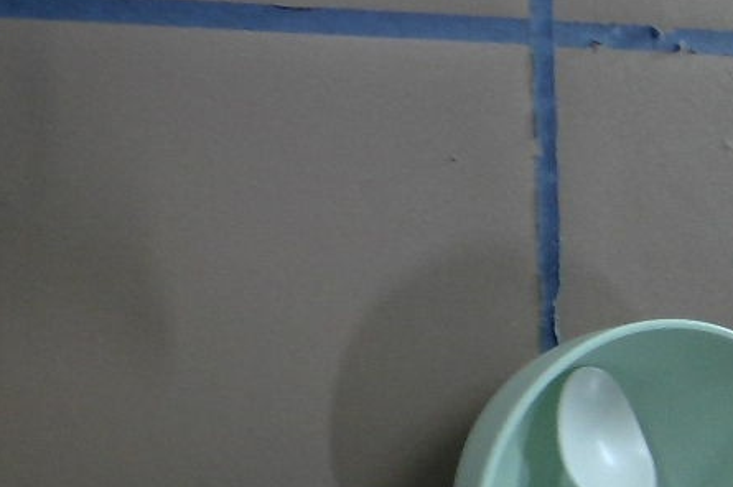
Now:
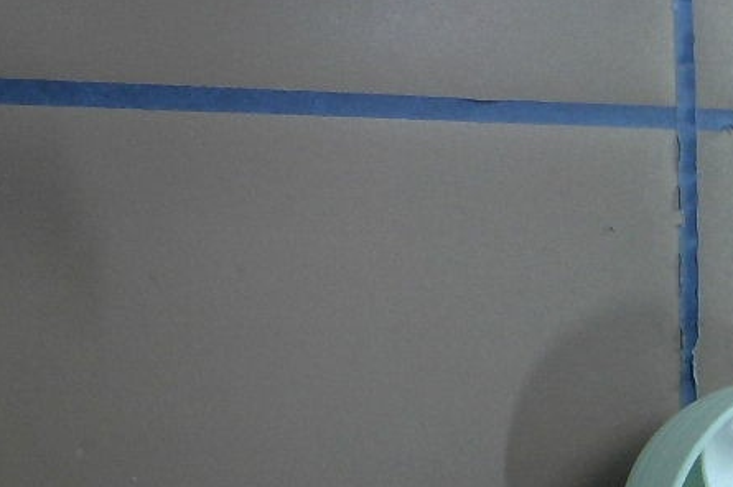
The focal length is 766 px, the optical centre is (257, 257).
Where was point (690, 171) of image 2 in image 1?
[548, 94]
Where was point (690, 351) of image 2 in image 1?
[551, 302]
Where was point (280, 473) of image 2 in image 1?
[53, 449]
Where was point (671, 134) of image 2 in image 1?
[523, 50]
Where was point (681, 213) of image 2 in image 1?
[537, 142]
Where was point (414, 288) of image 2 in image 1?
[215, 230]
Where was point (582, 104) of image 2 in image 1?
[417, 15]
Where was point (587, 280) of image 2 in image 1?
[425, 220]
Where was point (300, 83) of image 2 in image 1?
out of view
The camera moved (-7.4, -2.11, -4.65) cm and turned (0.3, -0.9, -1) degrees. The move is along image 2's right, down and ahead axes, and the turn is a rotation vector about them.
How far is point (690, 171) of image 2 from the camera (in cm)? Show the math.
In image 1: (548, 94)
Lens distortion: small
Corrected for the turn = (548, 94) rotated by (-0.3, 0.9, 1) degrees = (564, 102)
Parallax in x = 564 - 690 = -126 px
Pixels from centre = 564 - 257 = 307 px
Depth = (focal length * move right - pixels from centre * move ahead) / parallax = (766 * (-7.4) - 307 * (-4.65)) / (-126) = (-5668.4 - (-1427.55)) / (-126) = -4240.85 / (-126) = 33.7 cm
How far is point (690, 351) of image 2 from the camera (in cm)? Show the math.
In image 1: (551, 302)
Lens distortion: small
Corrected for the turn = (551, 302) rotated by (-0.3, 0.9, 1) degrees = (564, 312)
Parallax in x = 564 - 690 = -126 px
Pixels from centre = 564 - 257 = 307 px
Depth = (focal length * move right - pixels from centre * move ahead) / parallax = (766 * (-7.4) - 307 * (-4.65)) / (-126) = (-5668.4 - (-1427.55)) / (-126) = -4240.85 / (-126) = 33.7 cm
